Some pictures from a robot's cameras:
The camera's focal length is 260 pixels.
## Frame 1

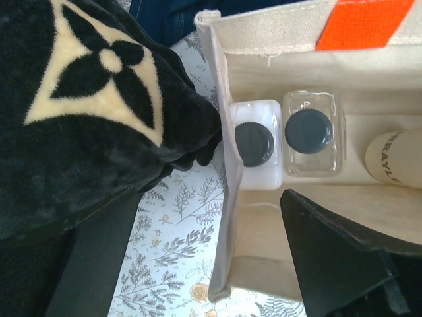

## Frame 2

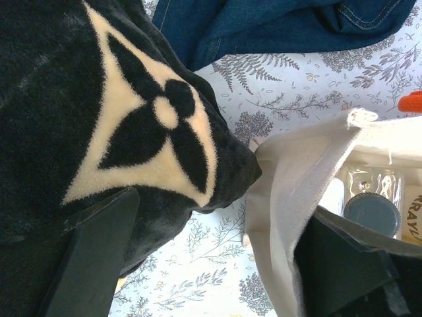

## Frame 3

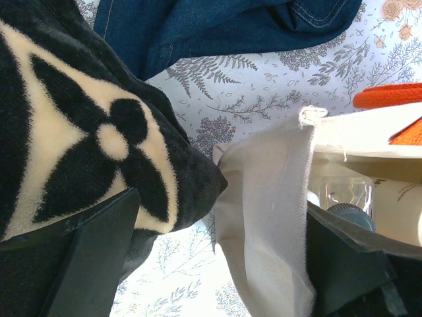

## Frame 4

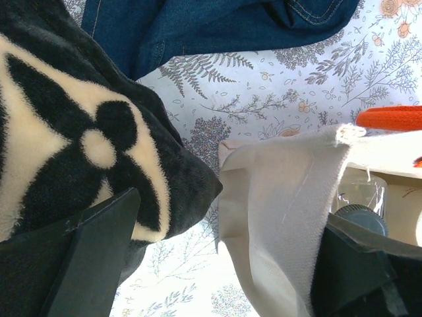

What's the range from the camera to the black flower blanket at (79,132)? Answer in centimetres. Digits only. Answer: 14.1
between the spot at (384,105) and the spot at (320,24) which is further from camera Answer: spot at (384,105)
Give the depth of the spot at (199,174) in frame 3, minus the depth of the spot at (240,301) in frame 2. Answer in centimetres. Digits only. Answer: -14.3
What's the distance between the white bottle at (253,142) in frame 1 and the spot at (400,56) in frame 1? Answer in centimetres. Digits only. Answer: 10.3
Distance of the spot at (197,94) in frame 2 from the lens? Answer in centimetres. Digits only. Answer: 22.2
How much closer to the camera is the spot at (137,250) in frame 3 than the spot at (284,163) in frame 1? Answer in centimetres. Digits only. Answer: 3.7
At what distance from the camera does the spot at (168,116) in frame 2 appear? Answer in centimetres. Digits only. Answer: 17.8
